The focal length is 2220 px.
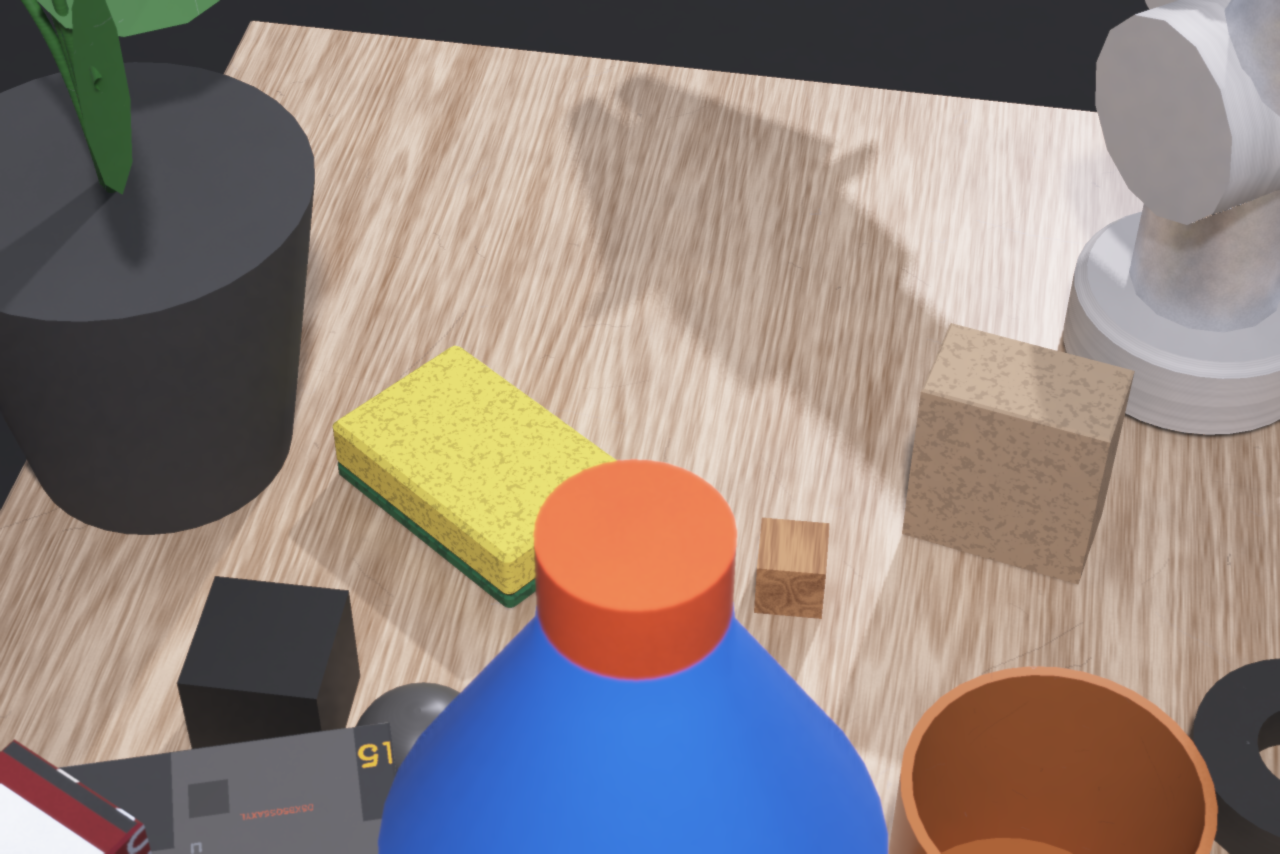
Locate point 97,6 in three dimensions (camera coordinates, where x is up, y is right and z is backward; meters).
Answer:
(0.112, -0.145, -0.592)

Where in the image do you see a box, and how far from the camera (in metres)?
(1014,451), 0.699 metres

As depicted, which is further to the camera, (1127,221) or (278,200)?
(1127,221)

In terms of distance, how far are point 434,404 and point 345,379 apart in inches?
2.29

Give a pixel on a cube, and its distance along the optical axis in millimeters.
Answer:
(791, 568), 705 millimeters

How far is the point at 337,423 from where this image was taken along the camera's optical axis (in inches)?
29.35

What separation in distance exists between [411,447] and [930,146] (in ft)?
0.902

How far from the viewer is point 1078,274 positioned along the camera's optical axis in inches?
31.09

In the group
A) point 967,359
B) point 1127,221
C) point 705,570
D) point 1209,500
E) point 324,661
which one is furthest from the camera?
point 1127,221

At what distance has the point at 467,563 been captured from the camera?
0.724 m

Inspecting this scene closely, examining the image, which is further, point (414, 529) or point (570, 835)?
point (414, 529)

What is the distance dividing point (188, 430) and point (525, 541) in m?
0.112

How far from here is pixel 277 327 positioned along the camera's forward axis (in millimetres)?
700

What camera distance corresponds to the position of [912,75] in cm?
249.1

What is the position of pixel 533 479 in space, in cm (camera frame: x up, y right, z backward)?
(-1.7, -3.5, -72.7)

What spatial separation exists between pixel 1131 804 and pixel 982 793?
0.043 metres

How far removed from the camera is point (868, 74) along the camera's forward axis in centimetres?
249.1

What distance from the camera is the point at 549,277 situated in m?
0.836

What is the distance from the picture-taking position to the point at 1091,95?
2466 millimetres
